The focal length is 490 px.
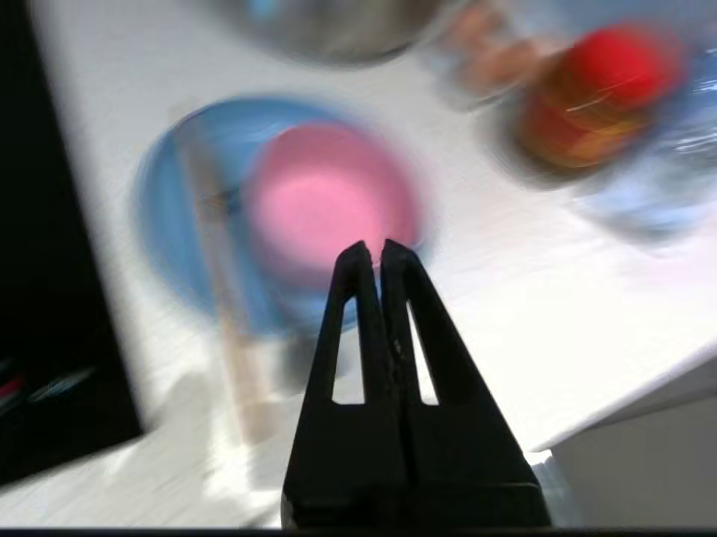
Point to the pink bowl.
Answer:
[323,201]

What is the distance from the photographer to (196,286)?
1.007 feet

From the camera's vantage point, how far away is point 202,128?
357mm

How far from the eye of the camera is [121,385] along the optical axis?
26.5 centimetres

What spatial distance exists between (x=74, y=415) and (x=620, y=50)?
1.387ft

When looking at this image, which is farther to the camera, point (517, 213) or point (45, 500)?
point (517, 213)

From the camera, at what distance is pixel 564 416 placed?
0.323 meters

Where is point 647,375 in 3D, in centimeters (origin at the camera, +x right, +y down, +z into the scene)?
(20.0, 7.5, 34.5)

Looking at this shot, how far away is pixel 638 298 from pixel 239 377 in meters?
0.296

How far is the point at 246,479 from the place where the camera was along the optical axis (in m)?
0.262

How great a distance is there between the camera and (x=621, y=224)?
0.406 metres

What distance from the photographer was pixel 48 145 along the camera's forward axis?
1.074 feet

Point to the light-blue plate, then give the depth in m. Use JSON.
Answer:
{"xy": [178, 224], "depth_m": 0.320}

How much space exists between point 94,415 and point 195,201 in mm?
150

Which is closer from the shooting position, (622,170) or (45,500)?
(45,500)

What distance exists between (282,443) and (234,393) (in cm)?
4.1

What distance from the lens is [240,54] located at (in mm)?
412

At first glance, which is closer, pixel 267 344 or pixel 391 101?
pixel 267 344

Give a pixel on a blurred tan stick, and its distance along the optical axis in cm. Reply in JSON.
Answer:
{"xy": [222, 297], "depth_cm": 30.6}

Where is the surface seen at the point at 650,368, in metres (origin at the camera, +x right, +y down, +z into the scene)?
(0.203, 0.070, 0.347)
